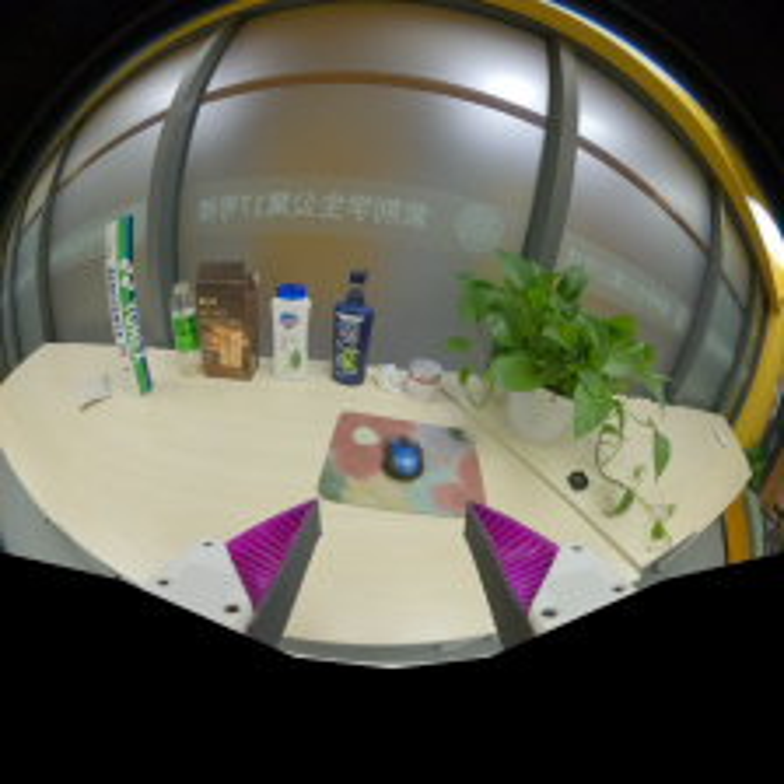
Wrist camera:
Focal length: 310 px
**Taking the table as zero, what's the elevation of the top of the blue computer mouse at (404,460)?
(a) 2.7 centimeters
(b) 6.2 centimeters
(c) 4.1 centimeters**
c

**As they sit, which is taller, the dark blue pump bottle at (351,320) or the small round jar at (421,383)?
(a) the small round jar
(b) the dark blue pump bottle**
b

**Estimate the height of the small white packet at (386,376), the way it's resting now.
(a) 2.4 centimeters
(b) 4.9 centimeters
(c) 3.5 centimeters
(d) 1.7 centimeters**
c

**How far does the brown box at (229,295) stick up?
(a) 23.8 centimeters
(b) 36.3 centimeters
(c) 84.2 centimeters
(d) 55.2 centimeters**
a

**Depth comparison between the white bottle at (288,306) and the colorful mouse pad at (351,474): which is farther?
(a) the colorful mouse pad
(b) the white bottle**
b

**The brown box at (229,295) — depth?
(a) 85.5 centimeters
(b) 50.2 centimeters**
b

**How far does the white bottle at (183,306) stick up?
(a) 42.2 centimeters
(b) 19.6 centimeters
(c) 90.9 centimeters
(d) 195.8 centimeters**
b

